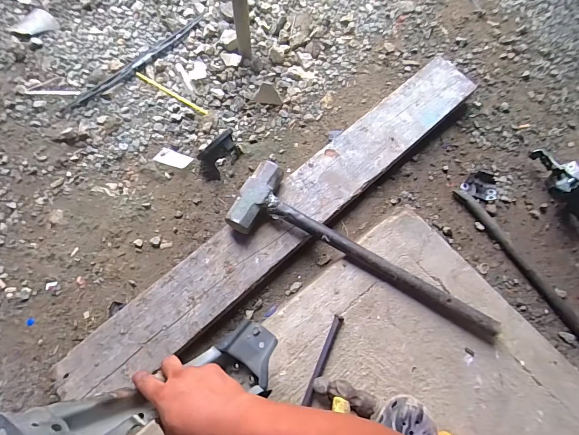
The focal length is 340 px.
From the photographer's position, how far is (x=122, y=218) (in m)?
0.867

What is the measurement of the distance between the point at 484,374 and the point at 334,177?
0.544 meters

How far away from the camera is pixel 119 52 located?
1.086 metres

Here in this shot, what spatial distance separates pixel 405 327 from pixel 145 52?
1.084 metres

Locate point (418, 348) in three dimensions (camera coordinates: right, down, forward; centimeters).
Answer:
(27.6, 28.0, 72.5)

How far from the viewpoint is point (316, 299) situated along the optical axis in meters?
0.744

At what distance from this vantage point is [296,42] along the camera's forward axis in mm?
1098

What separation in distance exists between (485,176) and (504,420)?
587 millimetres

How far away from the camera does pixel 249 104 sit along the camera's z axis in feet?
3.337

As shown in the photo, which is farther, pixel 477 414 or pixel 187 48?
pixel 187 48

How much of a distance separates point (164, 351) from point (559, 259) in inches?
39.25

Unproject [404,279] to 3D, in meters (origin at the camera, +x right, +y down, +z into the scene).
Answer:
(0.248, 0.133, 0.731)

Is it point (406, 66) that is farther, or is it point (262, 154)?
point (406, 66)

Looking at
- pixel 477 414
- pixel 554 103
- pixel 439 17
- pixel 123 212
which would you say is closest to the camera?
pixel 477 414

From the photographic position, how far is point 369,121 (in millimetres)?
929

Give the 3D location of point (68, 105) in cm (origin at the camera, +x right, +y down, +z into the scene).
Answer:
(-64.3, -32.4, 99.0)

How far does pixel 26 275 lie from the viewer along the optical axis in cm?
80.7

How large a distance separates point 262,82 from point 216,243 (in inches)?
21.15

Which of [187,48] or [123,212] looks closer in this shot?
[123,212]

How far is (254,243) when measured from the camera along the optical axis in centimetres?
80.2

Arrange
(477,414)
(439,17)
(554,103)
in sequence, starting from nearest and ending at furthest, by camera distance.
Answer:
(477,414)
(554,103)
(439,17)

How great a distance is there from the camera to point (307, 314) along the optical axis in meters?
0.733

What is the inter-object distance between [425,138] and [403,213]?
0.898 feet
